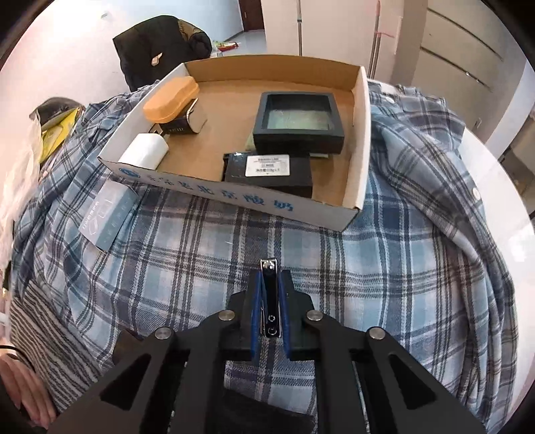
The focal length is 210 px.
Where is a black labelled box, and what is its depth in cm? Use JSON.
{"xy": [268, 170], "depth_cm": 14.3}
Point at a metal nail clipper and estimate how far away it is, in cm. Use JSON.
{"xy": [269, 296], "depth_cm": 10.8}
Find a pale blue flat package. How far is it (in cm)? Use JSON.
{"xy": [107, 213], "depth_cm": 14.4}
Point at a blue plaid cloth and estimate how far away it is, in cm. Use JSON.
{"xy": [402, 267], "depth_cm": 12.2}
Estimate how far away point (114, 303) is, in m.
0.127
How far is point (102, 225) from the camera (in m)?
0.139
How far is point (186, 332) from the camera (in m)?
0.067
